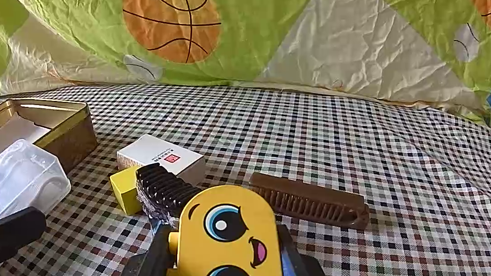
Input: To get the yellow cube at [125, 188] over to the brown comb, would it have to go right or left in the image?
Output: right
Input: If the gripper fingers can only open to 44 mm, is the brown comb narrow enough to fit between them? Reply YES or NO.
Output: YES
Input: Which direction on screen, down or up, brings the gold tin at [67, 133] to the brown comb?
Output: down
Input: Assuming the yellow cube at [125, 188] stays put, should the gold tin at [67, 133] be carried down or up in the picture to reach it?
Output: down
